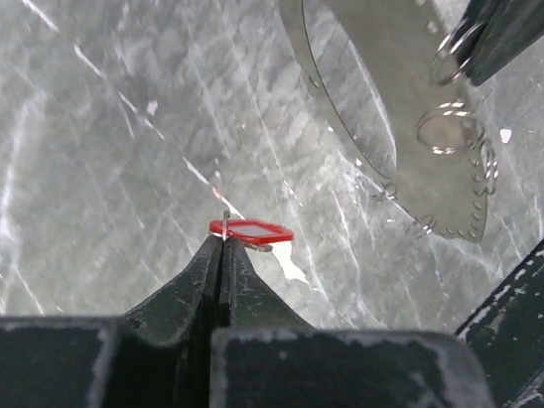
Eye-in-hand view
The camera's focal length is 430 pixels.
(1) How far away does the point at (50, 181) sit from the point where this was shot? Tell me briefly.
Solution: It's roughly 26.4 centimeters from the lens.
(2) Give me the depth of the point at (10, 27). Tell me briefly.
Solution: It's about 25.7 centimeters away.
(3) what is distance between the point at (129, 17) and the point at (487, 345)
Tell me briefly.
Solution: Best guess: 33.1 centimeters.
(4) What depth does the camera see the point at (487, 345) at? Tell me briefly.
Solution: Close to 31.2 centimeters.
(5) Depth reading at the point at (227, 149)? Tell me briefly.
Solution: I'd estimate 28.1 centimeters.
